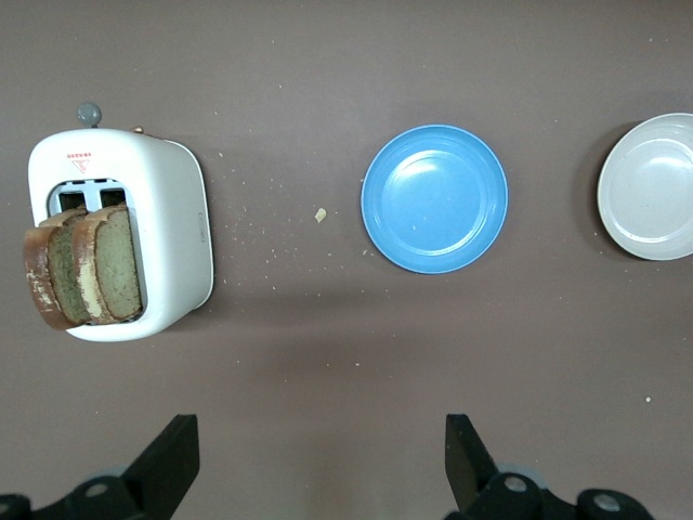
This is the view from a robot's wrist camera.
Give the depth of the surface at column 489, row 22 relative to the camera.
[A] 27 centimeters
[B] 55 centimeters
B
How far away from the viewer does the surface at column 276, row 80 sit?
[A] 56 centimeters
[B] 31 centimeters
A
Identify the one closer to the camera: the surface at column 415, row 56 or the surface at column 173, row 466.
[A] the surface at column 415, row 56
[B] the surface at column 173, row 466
B
